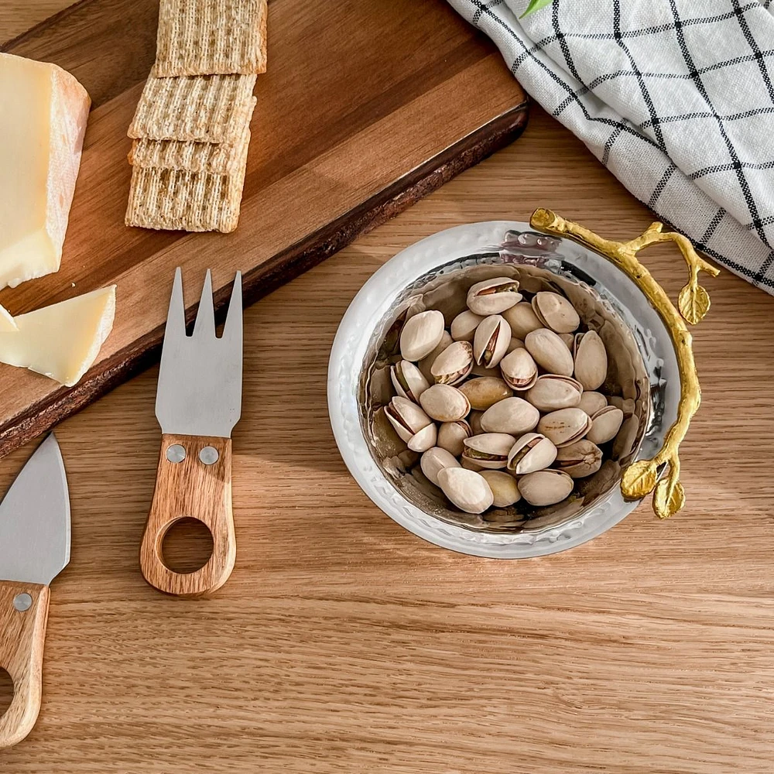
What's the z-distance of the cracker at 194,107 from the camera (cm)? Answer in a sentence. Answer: The camera depth at the cracker at 194,107 is 48.6 cm.
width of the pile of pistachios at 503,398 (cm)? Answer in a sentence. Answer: Measured across, the pile of pistachios at 503,398 comes to 8.7 cm.
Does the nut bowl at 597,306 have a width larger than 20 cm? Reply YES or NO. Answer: NO
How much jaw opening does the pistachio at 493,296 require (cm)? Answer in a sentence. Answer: The pistachio at 493,296 is roughly 1.3 cm across.
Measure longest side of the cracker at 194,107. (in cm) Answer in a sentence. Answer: The estimated length of the cracker at 194,107 is 5.1 cm.
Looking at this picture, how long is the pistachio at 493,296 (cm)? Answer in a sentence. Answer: Judging from the image, the pistachio at 493,296 is about 2.0 cm long.
